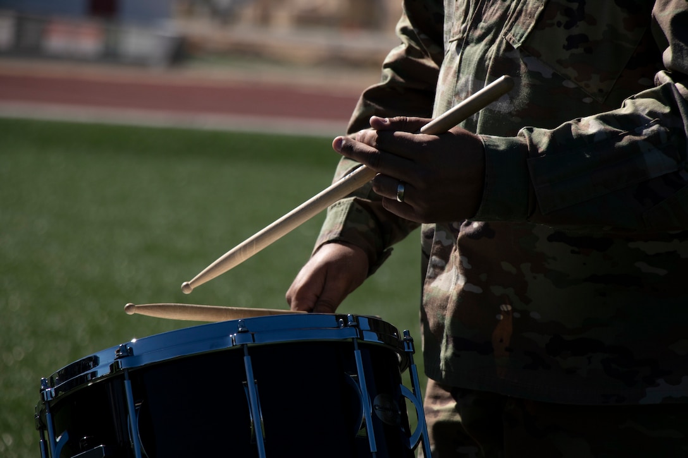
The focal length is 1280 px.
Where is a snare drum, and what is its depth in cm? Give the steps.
Position in the image: (239, 393)
Edges: (38, 407), (415, 382)
Apparent size = √((415 - 38)² + (407 - 382)²) = 378 px
True size ≈ 38.2 cm
Distance = focal length × true size / apparent size = 1280 × 38.2 / 378 = 129.4 cm
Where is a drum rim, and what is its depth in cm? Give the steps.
Position in the image: (223, 343)
Edges: (47, 379), (391, 324)
Apparent size = √((391 - 47)² + (379 - 324)²) = 348 px
True size ≈ 35.3 cm
Distance = focal length × true size / apparent size = 1280 × 35.3 / 348 = 129.8 cm
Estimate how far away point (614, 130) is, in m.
1.208
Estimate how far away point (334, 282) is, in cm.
150.9
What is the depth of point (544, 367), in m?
1.398
